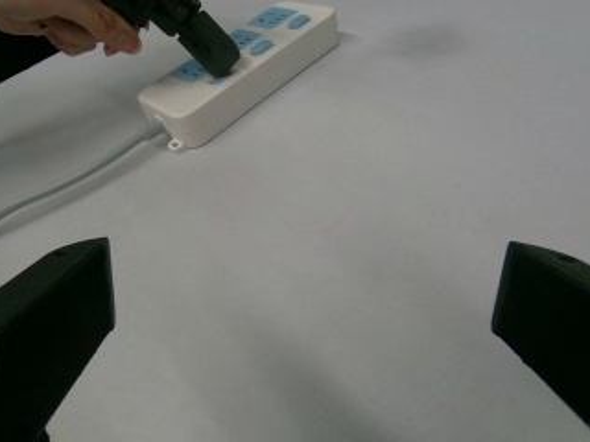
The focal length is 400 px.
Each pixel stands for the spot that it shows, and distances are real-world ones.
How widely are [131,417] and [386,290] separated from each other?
0.404 feet

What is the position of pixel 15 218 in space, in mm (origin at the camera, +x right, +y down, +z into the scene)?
(-203, -2, 274)

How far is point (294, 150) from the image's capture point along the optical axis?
259mm

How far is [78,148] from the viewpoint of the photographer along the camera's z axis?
0.320 m

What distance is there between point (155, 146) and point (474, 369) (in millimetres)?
250

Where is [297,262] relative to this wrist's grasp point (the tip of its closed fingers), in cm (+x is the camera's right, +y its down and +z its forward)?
(0.2, 1.4, 8.8)

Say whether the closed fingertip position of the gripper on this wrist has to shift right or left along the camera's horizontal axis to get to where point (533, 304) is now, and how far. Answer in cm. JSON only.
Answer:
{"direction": "right", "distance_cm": 5.0}

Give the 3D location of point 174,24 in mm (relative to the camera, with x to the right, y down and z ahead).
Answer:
(-80, -130, 257)

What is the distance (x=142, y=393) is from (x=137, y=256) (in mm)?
82

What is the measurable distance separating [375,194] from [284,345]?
0.311ft

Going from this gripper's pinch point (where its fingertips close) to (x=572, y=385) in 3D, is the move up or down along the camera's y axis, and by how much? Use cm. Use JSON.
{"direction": "down", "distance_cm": 2.5}

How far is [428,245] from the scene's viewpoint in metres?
0.192

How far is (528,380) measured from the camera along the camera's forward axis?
0.148 m

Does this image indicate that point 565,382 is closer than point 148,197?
Yes

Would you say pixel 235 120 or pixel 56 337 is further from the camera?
pixel 235 120

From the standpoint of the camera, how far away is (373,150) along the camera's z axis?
24.4 centimetres

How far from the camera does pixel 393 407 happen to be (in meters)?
0.150

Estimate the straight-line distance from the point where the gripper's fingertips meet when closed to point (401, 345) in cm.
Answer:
8.0

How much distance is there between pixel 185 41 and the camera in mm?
267

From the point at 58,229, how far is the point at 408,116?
240 millimetres

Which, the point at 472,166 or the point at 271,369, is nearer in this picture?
the point at 271,369

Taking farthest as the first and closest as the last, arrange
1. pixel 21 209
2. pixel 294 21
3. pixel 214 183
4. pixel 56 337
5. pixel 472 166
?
1. pixel 294 21
2. pixel 21 209
3. pixel 214 183
4. pixel 472 166
5. pixel 56 337

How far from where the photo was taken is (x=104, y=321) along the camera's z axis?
85mm

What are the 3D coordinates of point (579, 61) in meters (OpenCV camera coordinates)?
(0.171, -0.097, 0.256)

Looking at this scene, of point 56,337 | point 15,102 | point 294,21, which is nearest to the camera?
point 56,337

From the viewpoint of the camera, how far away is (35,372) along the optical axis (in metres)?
0.062

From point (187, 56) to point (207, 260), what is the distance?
263mm
